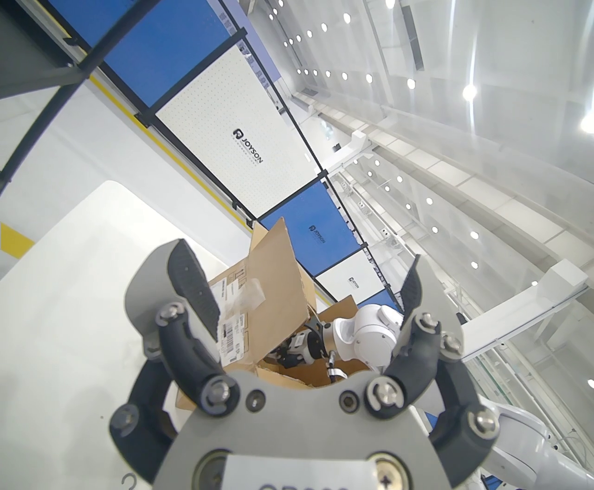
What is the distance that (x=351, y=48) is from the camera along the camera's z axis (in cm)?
660.1

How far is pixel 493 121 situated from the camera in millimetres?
4663

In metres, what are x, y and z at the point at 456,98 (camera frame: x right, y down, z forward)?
(3.707, -3.542, 5.050)

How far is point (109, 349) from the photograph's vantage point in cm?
29.9

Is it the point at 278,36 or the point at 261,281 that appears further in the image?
the point at 278,36

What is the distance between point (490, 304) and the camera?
6.17 metres

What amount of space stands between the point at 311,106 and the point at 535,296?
875.8 cm

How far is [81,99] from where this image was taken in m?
1.39

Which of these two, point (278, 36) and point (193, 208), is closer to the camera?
point (193, 208)

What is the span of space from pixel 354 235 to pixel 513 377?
7549 millimetres

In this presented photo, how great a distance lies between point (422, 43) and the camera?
4.86 m

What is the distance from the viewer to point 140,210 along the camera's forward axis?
0.49m

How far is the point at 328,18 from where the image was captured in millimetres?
6472

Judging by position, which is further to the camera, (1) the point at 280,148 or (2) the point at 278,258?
(1) the point at 280,148

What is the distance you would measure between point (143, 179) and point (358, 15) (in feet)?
24.60

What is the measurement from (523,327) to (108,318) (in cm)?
801.2

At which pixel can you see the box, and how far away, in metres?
(273, 288), 0.352 metres

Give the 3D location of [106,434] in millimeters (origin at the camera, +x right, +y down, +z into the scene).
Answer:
(-236, 228, 241)
